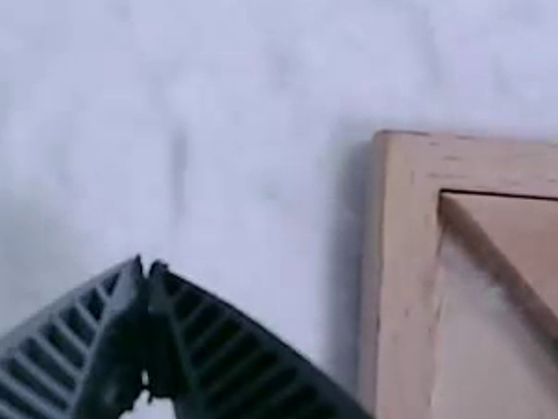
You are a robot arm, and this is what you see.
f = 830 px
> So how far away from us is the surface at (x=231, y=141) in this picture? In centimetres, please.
Close to 14.6 centimetres.
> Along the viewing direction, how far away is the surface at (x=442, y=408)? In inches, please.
About 5.9 inches.
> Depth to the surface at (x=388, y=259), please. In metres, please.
That's 0.143 metres.
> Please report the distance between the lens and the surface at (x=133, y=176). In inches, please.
About 5.6 inches from the camera.
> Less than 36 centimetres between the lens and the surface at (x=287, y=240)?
Yes.
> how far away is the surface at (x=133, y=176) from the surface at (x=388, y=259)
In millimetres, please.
It comes to 45 millimetres.
